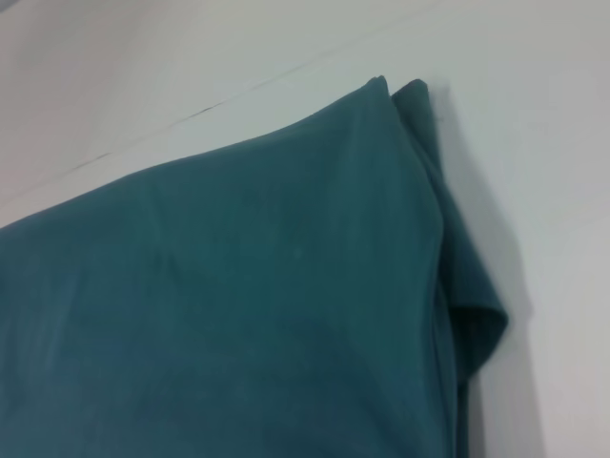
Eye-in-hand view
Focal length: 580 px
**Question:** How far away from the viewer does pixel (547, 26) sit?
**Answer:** 31.3 cm

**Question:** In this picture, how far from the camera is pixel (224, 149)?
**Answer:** 40.2 cm

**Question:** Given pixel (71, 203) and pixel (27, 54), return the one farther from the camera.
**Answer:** pixel (27, 54)

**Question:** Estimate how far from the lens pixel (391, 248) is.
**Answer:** 27.2 cm

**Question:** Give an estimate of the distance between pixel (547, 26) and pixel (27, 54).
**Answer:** 75.5 cm

